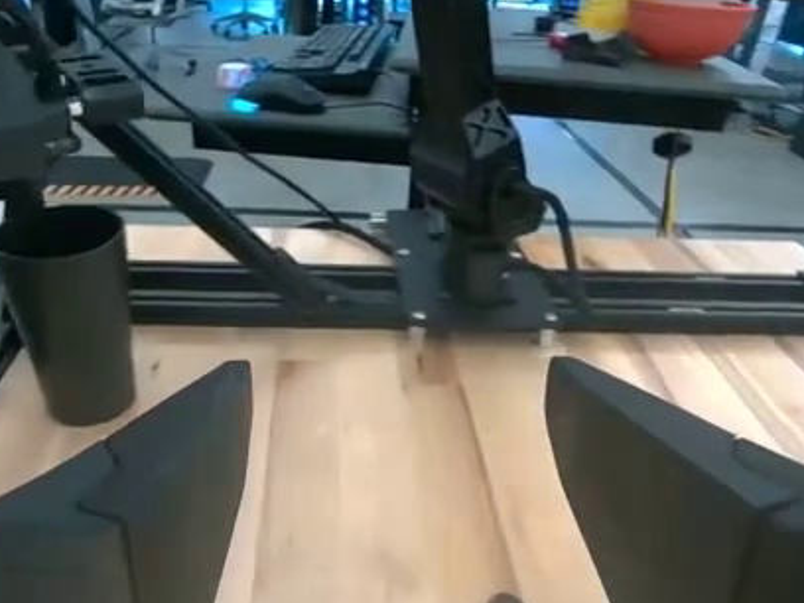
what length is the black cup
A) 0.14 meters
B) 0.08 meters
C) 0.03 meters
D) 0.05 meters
A)
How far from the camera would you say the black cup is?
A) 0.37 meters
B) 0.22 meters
A)
